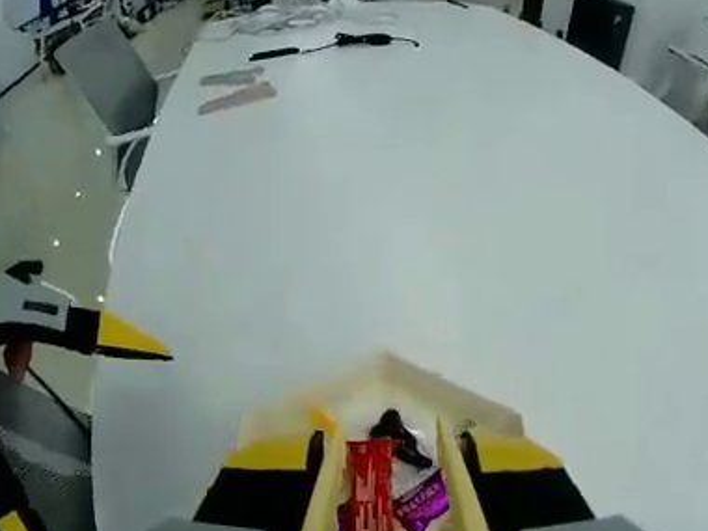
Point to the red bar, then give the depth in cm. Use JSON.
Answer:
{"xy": [367, 496], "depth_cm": 21.7}

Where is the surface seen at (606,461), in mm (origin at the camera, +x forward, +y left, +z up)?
(238, -197, -160)

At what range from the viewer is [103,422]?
0.276m

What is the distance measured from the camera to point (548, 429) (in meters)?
0.264

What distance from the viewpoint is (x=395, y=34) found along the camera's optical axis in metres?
0.939

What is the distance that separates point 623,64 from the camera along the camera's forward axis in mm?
1924

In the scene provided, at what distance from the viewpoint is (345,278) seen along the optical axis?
376mm

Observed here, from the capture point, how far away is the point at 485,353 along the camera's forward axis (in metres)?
0.315

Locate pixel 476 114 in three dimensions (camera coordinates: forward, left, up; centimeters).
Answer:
(60.2, -20.0, 25.5)

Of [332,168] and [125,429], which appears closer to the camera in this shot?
[125,429]

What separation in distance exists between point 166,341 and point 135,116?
1.139 m

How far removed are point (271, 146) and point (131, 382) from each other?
374 mm

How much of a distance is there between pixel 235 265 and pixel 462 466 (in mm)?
344

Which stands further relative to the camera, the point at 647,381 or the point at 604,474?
the point at 647,381

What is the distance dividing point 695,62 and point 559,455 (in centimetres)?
243.6

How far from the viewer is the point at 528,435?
0.264 metres

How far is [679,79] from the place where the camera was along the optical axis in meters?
1.795

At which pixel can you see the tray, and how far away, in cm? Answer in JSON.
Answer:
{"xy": [449, 388], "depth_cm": 26.5}

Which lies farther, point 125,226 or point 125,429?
point 125,226
